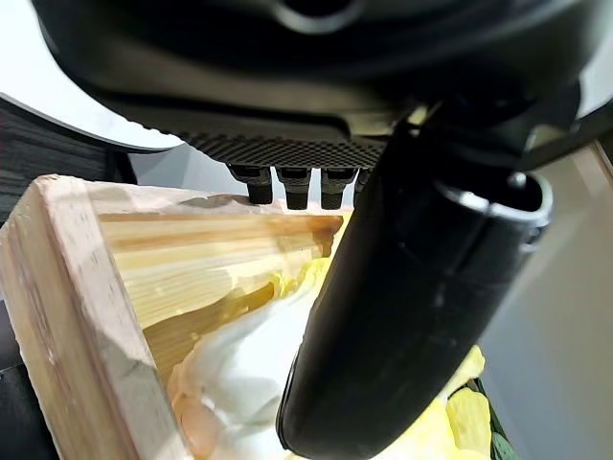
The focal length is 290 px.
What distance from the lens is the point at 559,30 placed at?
0.039 metres

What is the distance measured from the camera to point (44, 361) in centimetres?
10.8

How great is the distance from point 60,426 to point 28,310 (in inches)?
1.79

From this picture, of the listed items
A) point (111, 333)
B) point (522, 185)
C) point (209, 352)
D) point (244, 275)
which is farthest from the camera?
point (244, 275)

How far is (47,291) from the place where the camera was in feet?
0.339

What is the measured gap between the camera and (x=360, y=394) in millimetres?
63

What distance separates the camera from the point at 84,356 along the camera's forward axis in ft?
0.322

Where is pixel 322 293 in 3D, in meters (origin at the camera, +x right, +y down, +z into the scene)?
(0.000, 0.011, 0.063)

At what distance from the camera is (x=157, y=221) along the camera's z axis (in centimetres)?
15.1

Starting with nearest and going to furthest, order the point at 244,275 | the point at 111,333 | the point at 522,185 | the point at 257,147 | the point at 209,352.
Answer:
the point at 522,185, the point at 257,147, the point at 111,333, the point at 209,352, the point at 244,275

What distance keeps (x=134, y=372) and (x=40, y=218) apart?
0.065m

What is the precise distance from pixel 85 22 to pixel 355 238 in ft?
0.169

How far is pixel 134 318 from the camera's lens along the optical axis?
11.1 cm

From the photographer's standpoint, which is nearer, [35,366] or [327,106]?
[327,106]

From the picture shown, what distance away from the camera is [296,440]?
8.0 centimetres

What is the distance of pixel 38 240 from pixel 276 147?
0.098 metres

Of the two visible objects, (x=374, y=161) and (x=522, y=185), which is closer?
(x=522, y=185)

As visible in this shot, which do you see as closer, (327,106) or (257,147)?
(327,106)

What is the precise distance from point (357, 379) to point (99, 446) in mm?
100

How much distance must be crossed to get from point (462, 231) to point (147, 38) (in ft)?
0.179

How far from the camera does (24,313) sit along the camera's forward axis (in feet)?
0.367

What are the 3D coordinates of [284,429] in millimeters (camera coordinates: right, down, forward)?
(-11, 53, 83)

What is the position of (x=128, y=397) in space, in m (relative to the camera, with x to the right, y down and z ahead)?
(-0.066, 0.052, 0.099)
